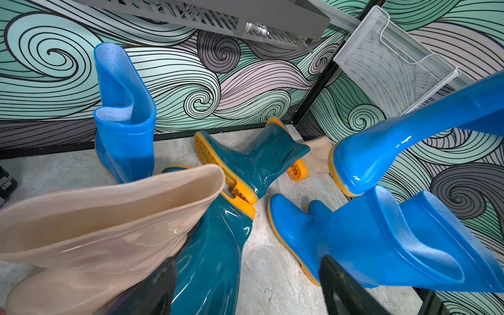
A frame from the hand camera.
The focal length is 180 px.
So how far away from us is the teal boot seen at (262,160) in this picture (centimeters)?
51.3
Lateral shift needed to align the end effector with the teal boot seen at (262,160) (centimeters)? Use signs: + is right.
3.9
